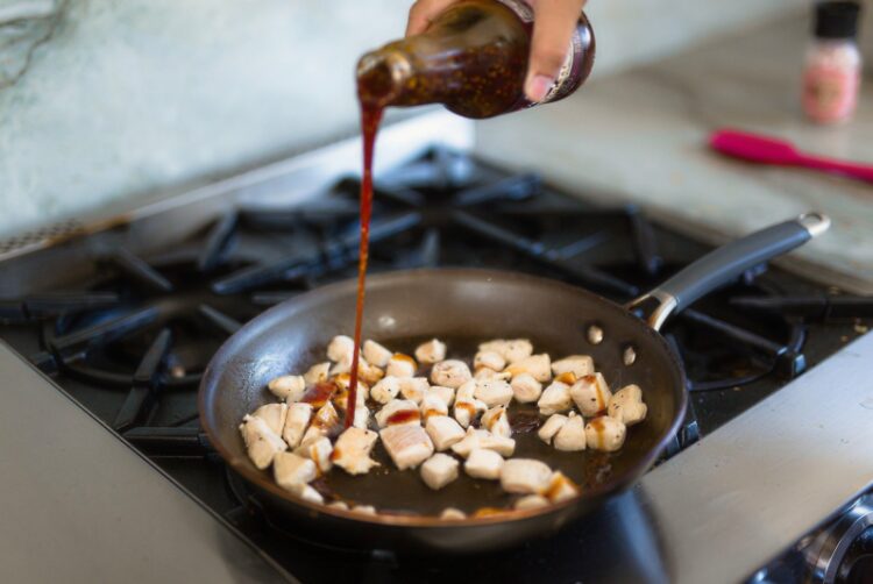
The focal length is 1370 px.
Looking at the spot at (12, 239) and the pan handle at (726, 266), the one further back is the spot at (12, 239).
The range from the camera to the raw chicken cube at (406, 444) is 76.0cm.
Looking through the camera, the diced chicken piece at (484, 443) is about 76.3cm away.
Of the pair the spot at (126, 479) and the spot at (289, 25), the one farther out is the spot at (289, 25).
From the look of it, the spot at (55, 104) is 99.4cm from the camera.
